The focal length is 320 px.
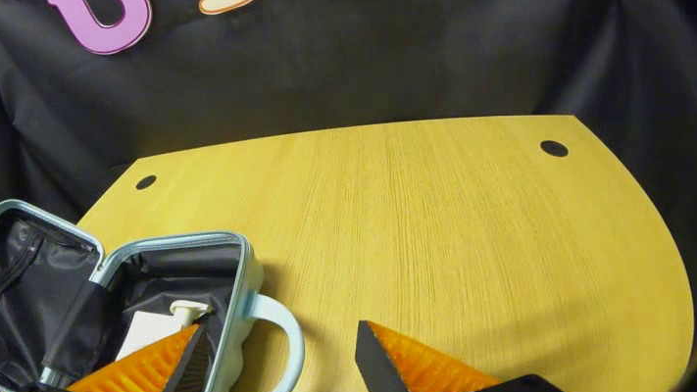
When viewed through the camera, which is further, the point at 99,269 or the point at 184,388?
the point at 99,269

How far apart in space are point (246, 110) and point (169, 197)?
11.03 inches

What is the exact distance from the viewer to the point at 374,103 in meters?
0.65

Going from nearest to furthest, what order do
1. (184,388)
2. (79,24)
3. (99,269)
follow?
(184,388)
(99,269)
(79,24)

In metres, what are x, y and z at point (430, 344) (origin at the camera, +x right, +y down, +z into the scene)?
(0.092, 0.167, 0.280)

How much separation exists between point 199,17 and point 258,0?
132 millimetres

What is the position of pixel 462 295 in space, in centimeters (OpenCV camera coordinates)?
(13.3, 12.2, 32.2)

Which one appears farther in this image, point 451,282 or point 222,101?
point 222,101

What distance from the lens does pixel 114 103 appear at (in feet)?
2.01

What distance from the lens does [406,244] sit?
399 mm

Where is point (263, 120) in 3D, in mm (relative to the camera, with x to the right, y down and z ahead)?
(-188, -198, 677)

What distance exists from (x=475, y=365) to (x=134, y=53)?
87.6cm

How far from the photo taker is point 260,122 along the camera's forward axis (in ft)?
2.24

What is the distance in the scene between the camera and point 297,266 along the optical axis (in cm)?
39.3

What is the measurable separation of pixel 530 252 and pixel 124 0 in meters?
0.90

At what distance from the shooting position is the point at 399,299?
33.2 centimetres

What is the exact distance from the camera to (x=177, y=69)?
57.3cm

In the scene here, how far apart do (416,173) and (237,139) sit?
438 millimetres

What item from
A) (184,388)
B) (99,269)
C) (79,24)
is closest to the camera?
(184,388)

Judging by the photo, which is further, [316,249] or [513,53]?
[513,53]

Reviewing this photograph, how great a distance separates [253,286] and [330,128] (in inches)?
18.98

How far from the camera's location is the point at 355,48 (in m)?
0.57

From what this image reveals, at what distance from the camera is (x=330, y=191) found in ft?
1.68
